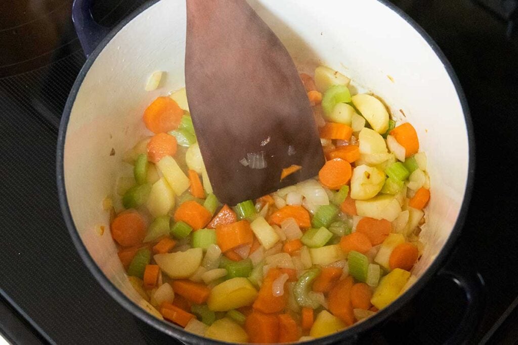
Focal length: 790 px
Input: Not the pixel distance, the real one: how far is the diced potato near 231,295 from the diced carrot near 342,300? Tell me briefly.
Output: 65 millimetres or so.
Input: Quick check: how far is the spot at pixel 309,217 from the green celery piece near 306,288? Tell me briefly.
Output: roughly 56 millimetres
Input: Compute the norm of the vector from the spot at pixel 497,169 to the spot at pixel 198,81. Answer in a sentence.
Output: That's roughly 195 millimetres.
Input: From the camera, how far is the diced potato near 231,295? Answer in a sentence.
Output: Its depth is about 461 millimetres.
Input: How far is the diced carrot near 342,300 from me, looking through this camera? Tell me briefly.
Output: Around 460 millimetres.
